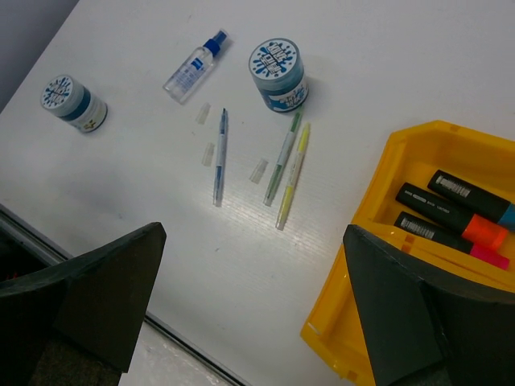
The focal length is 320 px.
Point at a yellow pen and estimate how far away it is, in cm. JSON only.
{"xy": [302, 144], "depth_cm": 40.4}
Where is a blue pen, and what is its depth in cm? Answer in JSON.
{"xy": [222, 136], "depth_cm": 44.4}
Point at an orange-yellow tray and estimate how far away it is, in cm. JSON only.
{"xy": [478, 157], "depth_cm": 29.7}
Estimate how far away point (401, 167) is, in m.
0.337
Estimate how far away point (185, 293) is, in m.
0.389
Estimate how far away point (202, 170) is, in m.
0.439
